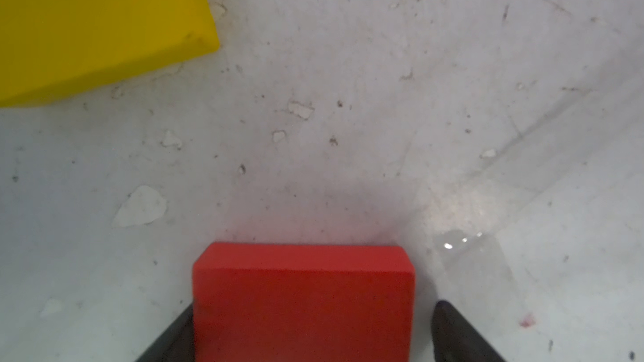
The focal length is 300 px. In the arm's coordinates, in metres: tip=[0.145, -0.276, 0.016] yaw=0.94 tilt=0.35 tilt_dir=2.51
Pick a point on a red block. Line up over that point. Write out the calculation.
Red block: at (302, 309)
Spot straight below the gripper: (320, 323)
Error right in the image ≈ -0.005 m
Error up in the image ≈ 0.011 m
Image right, in the arm's axes = (cos(yaw), sin(yaw)) = (cos(0.94), sin(0.94)) = (0.590, 0.808)
Image up, in the arm's axes = (-sin(yaw), cos(yaw)) = (-0.808, 0.590)
Move = error right × image right + error up × image up = -0.005 × (0.590, 0.808) + 0.011 × (-0.808, 0.590) = (-0.012, 0.002) m
Target = tip + move = (0.145, -0.276) + (-0.012, 0.002) = (0.133, -0.274) m
Distance to move = √((-0.012)² + 0.002²) = 0.012 m
Lined up before moving (within 0.02 m)? 0.012 < 0.02, so yes
